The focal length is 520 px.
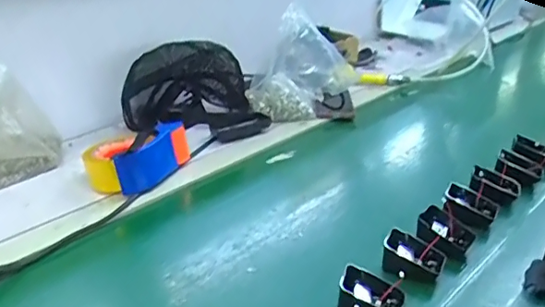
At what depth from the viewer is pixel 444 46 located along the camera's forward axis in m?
1.506

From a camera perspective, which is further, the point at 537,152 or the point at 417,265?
the point at 537,152

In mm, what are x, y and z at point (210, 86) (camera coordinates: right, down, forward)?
(-125, -134, 1045)

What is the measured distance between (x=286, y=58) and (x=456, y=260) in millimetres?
515

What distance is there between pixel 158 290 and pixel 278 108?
39.3 cm

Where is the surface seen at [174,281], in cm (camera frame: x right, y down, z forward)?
(-16.0, 20.8, 85.2)

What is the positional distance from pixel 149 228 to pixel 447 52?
3.424 ft

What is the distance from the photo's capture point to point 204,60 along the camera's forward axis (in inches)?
40.04

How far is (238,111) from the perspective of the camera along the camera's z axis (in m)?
1.078

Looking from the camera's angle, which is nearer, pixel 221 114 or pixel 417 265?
pixel 417 265

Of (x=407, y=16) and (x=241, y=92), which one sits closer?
(x=241, y=92)

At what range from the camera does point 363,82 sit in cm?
135.9

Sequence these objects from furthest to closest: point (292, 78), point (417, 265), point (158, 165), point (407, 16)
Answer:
point (407, 16), point (292, 78), point (158, 165), point (417, 265)

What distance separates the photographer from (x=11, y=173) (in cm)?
80.1

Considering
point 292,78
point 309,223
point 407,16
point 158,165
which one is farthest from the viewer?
point 407,16

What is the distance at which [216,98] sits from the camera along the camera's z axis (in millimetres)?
1054

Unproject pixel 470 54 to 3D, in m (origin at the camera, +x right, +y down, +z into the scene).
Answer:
(0.525, -0.263, 1.386)

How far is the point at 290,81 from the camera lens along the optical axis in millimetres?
1013

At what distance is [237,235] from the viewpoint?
26.83 inches

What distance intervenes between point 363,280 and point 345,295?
0.032 meters

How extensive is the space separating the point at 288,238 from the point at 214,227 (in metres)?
0.200

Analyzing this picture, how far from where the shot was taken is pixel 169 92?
1052 millimetres

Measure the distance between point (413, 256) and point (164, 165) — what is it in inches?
15.27
